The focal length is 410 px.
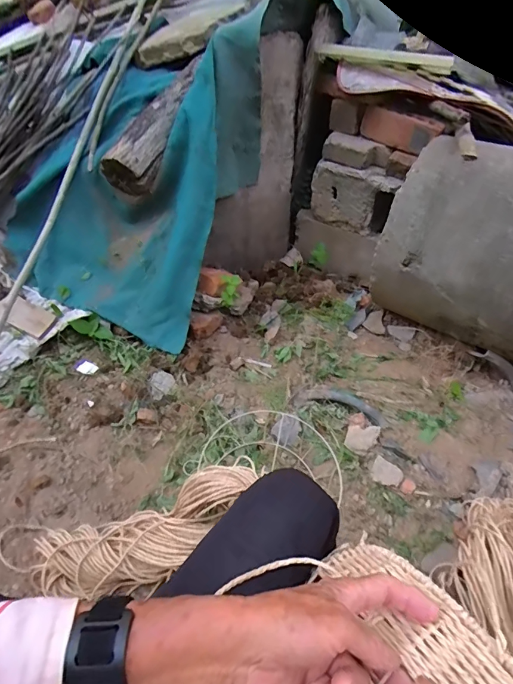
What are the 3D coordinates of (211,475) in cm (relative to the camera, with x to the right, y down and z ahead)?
(-7.5, 22.3, 68.3)

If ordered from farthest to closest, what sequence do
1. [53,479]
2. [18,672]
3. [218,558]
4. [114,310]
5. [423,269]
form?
[114,310], [423,269], [53,479], [218,558], [18,672]

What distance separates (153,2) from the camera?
4.578ft

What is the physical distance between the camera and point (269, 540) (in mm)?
403

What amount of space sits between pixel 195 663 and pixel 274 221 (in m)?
1.369

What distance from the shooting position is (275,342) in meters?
1.268

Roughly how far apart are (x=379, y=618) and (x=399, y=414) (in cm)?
81.7

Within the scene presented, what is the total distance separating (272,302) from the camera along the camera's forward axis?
4.604ft

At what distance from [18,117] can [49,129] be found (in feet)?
0.312

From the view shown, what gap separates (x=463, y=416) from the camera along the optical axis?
1069 mm

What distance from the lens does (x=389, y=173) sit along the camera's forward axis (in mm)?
1215

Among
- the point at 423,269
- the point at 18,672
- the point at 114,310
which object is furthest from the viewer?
the point at 114,310

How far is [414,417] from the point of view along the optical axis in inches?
42.33

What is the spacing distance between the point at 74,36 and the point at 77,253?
0.669 metres

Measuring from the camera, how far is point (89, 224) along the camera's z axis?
4.207 feet

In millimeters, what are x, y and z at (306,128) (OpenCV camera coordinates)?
(167, -716, 1372)

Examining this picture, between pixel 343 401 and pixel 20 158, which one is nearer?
pixel 343 401

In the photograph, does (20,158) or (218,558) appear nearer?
(218,558)

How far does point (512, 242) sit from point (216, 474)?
0.807 metres

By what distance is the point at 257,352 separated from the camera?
1.253 m

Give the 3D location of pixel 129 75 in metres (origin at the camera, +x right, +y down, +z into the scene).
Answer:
(-0.416, -0.871, 1.335)

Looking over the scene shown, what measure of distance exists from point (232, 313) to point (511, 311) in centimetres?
78.2

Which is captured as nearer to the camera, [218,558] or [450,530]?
[218,558]
